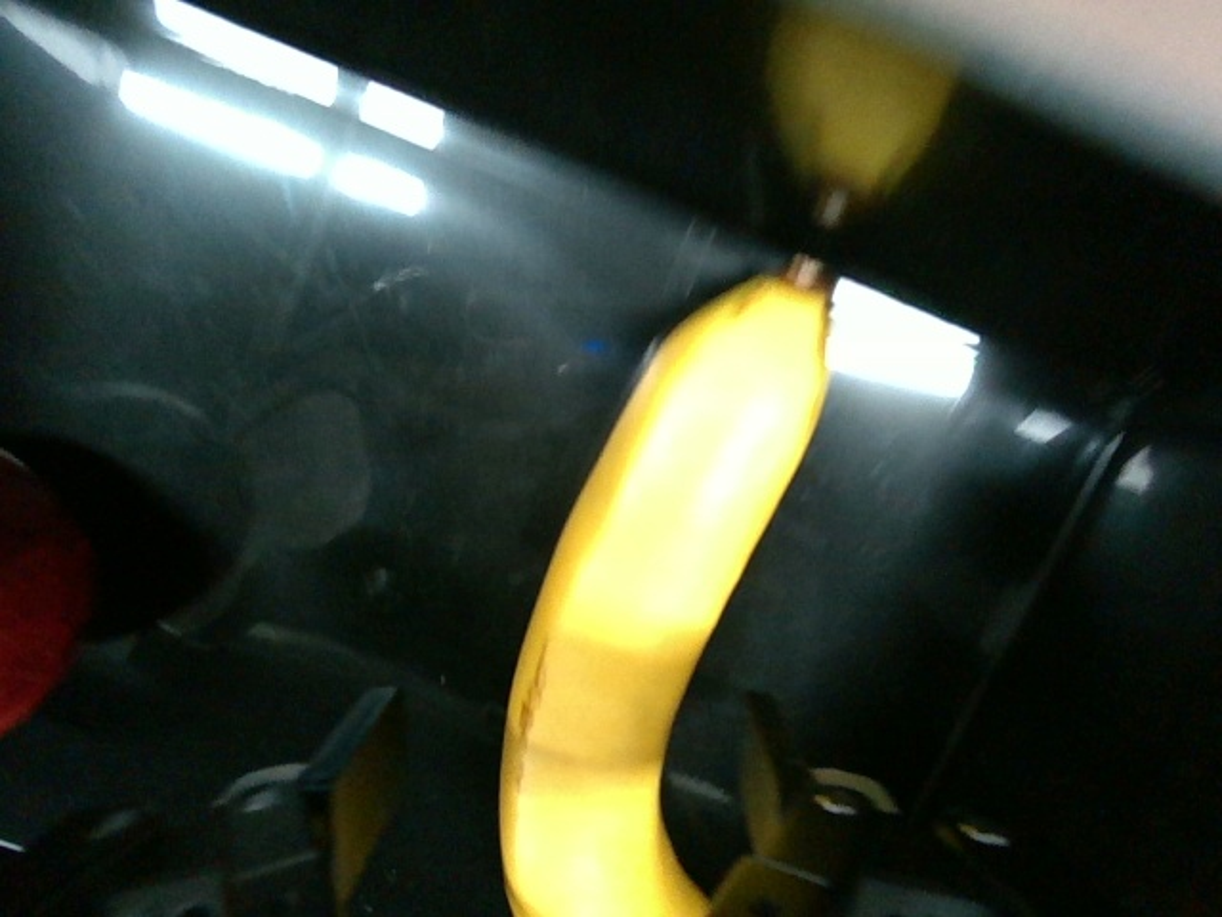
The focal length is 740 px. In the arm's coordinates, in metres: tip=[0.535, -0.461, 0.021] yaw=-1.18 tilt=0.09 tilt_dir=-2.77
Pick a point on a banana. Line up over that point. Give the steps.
Banana: at (701, 453)
Spot straight below the gripper: (570, 746)
Error right in the image ≈ 0.026 m
Error up in the image ≈ 0.069 m
Image right, in the arm's axes = (cos(yaw), sin(yaw)) = (cos(-1.18), sin(-1.18)) = (0.381, -0.925)
Image up, in the arm's axes = (-sin(yaw), cos(yaw)) = (0.925, 0.381)
Move = error right × image right + error up × image up = 0.026 × (0.381, -0.925) + 0.069 × (0.925, 0.381) = (0.074, 0.002) m
New position = tip + move = (0.535, -0.461) + (0.074, 0.002) = (0.609, -0.459) m
Distance to move = √(0.074² + 0.002²) = 0.074 m
Lined up before moving (within 0.02 m)? 0.074 ≥ 0.02, so no
